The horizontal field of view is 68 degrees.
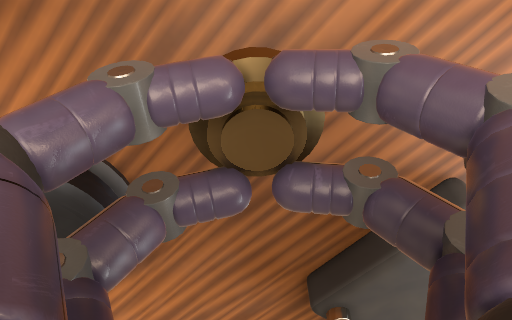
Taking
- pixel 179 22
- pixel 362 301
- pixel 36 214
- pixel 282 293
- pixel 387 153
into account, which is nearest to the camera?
pixel 36 214

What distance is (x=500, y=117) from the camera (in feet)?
0.254

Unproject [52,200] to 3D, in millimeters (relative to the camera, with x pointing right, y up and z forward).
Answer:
(-104, -21, 194)

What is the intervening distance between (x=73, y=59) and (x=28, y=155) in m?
0.111

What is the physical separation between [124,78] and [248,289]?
222 mm

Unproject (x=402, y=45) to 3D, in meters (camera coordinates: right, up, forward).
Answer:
(0.043, 0.034, 0.111)

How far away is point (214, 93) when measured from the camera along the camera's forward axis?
111 millimetres

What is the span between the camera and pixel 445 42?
0.593ft

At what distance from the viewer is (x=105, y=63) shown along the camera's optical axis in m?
0.183

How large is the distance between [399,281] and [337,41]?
0.155 metres

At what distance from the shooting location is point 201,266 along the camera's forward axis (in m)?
0.272

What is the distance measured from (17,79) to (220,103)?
0.131 m

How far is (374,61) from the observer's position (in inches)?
4.06

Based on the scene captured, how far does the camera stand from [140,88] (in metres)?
0.105

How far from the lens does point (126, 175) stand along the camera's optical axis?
0.730 ft

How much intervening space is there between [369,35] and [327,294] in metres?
0.168

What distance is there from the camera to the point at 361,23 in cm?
17.5

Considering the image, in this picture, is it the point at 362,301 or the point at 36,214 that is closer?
the point at 36,214

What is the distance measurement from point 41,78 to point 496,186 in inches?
7.72

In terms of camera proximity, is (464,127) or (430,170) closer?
(464,127)

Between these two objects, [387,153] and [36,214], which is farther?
[387,153]

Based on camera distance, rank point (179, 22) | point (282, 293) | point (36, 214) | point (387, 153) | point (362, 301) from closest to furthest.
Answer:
point (36, 214), point (179, 22), point (387, 153), point (362, 301), point (282, 293)

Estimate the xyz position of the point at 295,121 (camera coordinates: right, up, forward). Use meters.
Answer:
(0.014, 0.013, 0.132)
